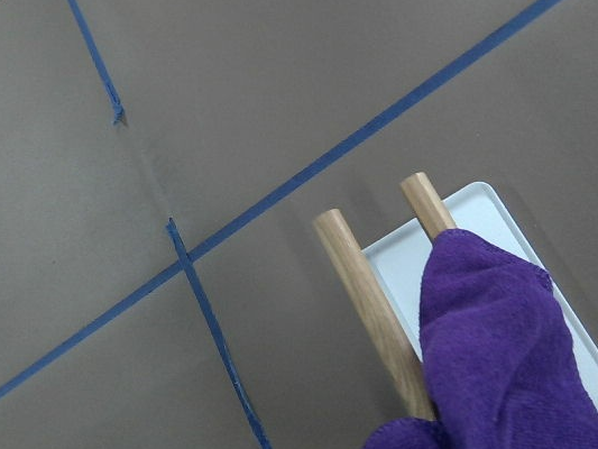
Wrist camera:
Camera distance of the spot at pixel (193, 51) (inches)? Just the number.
18.5
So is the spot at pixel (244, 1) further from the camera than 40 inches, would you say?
no
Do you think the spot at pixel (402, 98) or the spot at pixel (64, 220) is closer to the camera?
spot at pixel (402, 98)
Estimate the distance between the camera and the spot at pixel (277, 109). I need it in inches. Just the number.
16.7
